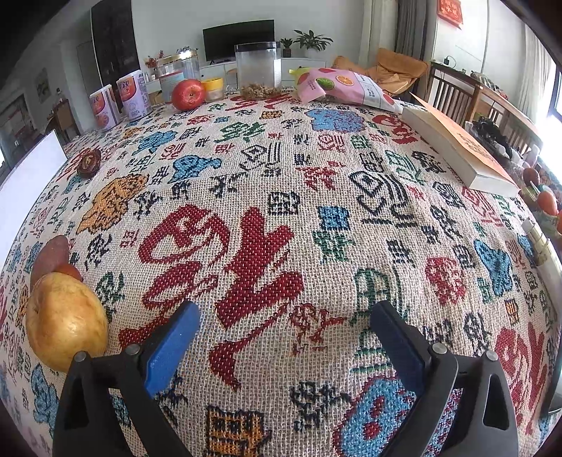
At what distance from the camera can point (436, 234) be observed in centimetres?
14.0

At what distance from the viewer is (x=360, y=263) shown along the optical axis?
12.9 centimetres

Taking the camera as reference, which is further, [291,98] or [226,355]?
[291,98]

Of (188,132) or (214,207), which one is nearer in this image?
(214,207)

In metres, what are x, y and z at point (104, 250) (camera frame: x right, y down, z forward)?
(-0.154, 0.007, 0.138)

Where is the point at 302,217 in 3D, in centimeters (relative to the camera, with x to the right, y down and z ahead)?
(1.3, -1.7, 15.3)

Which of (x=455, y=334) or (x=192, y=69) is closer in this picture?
(x=455, y=334)

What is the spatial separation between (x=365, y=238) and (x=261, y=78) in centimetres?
35.1

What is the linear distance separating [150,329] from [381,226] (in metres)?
0.170

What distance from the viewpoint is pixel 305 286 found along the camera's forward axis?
12.1 cm

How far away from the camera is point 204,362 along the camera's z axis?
94mm

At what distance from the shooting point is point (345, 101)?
31.0cm

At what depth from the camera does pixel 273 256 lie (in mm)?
134

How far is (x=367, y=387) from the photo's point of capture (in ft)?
0.278

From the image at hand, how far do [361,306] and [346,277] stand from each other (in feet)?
0.066

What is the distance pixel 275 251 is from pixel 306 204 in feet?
0.151

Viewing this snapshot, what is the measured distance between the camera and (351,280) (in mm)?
123
